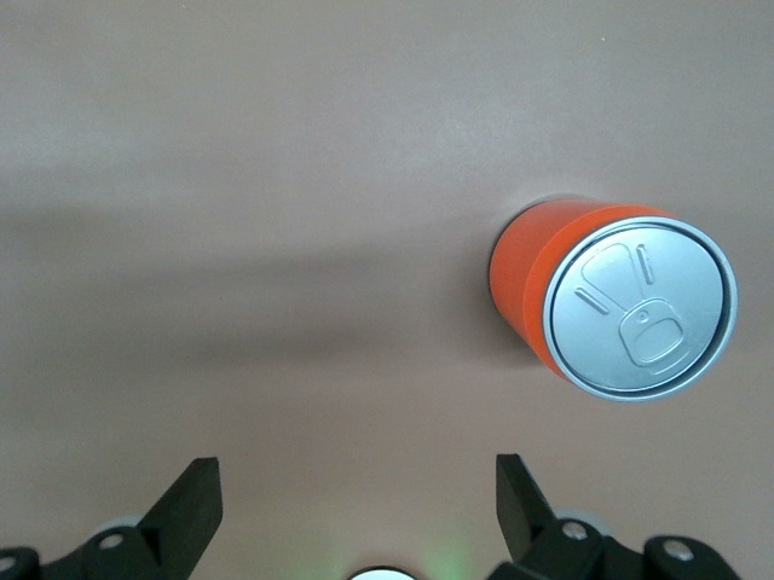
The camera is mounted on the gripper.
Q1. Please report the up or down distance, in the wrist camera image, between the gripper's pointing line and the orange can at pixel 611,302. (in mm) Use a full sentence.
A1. Seen from the wrist camera, the orange can at pixel 611,302 sits off the gripper axis vertically, at 23 mm up.

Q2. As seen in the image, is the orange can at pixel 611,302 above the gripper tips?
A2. Yes.

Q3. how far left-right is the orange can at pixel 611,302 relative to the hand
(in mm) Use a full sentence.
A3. In the left-right direction, the orange can at pixel 611,302 is displaced from the claw by 202 mm right.

